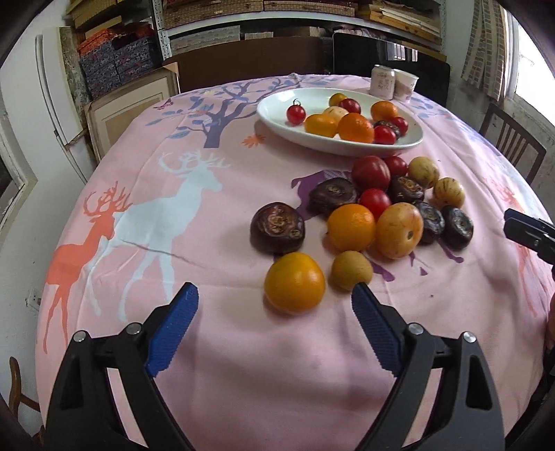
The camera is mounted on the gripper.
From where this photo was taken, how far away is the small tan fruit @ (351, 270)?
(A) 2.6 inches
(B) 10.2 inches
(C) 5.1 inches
C
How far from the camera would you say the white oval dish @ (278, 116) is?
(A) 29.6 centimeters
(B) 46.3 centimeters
A
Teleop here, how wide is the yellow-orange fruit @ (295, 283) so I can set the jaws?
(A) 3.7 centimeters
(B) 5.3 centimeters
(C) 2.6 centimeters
A
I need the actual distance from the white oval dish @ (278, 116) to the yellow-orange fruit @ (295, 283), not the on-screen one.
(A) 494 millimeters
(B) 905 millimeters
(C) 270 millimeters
C
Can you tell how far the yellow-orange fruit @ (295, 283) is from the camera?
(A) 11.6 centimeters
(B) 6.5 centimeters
A
